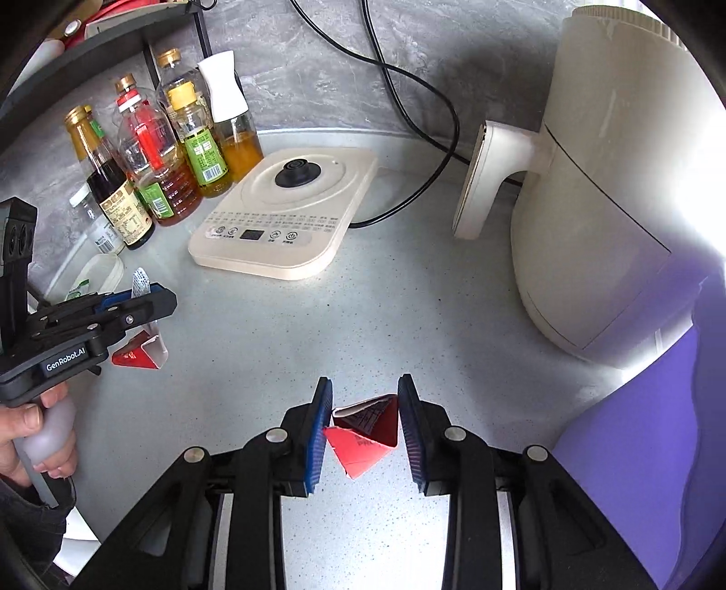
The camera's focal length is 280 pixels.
estimated depth of the packet at 141,354:
6 inches
estimated depth of the surface at 335,177:
11 inches
estimated depth of the surface at 582,327:
6 inches
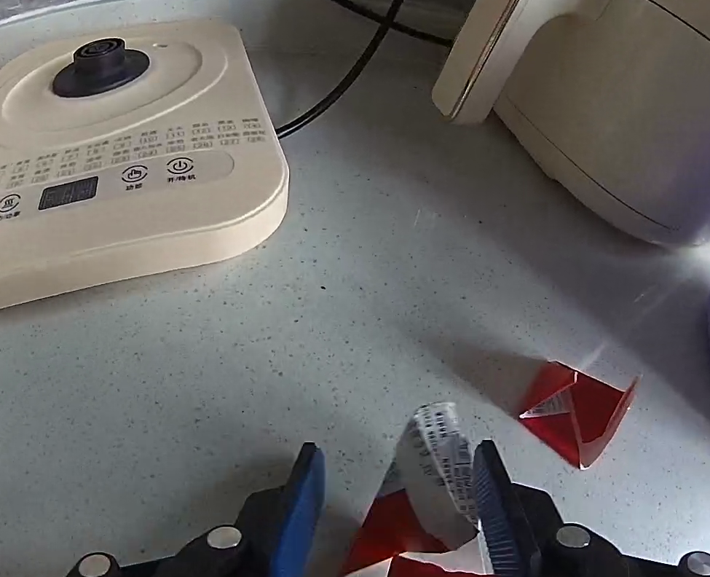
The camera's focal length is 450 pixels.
estimated depth of the surface at 266,139:
7 inches
estimated depth of the torn red-and-white wrapper at 433,575:
4 inches
estimated depth of the speckled countertop at 105,429:
5 inches
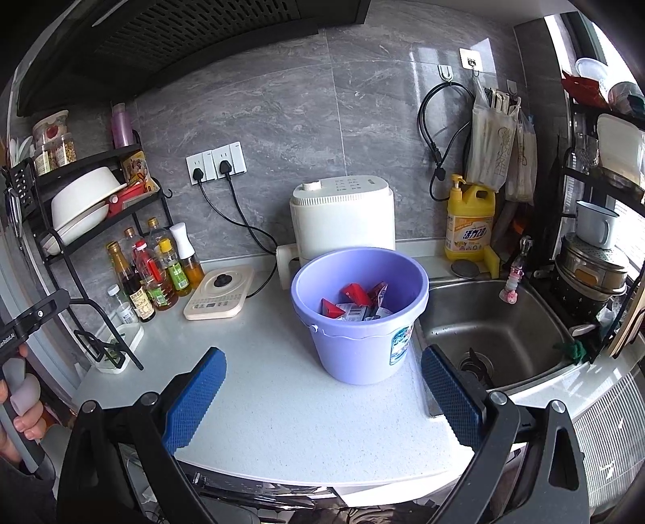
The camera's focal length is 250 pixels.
estimated depth of the cream air fryer at 343,217:
16 inches
estimated depth of the steel sink at 496,323:
23 inches
estimated depth of the yellow detergent bottle at 470,221:
22 inches
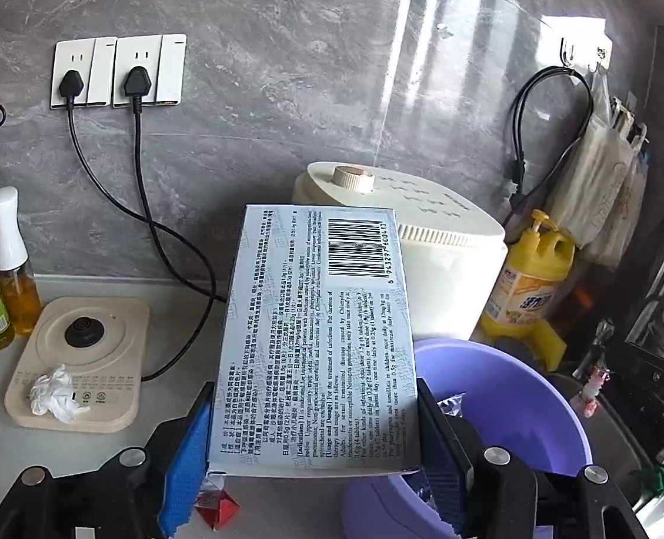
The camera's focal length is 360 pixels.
estimated depth of the pale blue box at 313,342:
4 inches
estimated depth of the surface at 320,56:
15 inches
estimated depth of the crumpled tissue at 57,395:
11 inches
